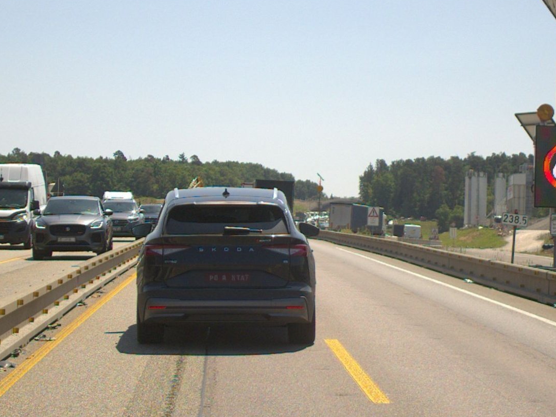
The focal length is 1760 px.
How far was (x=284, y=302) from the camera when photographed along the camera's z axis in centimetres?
1648

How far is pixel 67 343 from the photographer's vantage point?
1790cm

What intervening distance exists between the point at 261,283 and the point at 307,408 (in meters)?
4.13

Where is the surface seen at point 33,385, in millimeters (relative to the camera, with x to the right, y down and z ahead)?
(-1925, 1389, 13872)

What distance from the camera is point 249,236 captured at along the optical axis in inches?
659

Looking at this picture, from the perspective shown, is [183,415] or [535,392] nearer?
[183,415]

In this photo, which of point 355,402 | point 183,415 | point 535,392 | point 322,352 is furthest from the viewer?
point 322,352

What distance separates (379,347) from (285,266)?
161 cm

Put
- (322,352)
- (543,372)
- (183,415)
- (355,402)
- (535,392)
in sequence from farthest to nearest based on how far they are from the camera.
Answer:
(322,352) → (543,372) → (535,392) → (355,402) → (183,415)

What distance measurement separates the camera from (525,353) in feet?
56.2

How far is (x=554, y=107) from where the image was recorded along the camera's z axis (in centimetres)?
3569

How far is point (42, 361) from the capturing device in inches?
631

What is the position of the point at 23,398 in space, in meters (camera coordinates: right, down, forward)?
(-1.89, 1.40, 13.11)

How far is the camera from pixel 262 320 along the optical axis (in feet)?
54.8

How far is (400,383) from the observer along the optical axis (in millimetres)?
14277

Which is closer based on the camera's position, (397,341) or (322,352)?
(322,352)

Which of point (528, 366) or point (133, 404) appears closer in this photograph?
point (133, 404)

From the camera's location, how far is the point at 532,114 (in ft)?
122

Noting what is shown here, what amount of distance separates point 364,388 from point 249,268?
10.0 ft

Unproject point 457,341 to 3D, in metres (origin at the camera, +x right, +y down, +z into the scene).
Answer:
(1.87, 1.38, 18.42)

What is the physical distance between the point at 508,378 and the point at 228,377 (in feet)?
7.67

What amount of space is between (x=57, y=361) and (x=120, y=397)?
293 cm

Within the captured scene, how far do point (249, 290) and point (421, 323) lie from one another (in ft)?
15.7
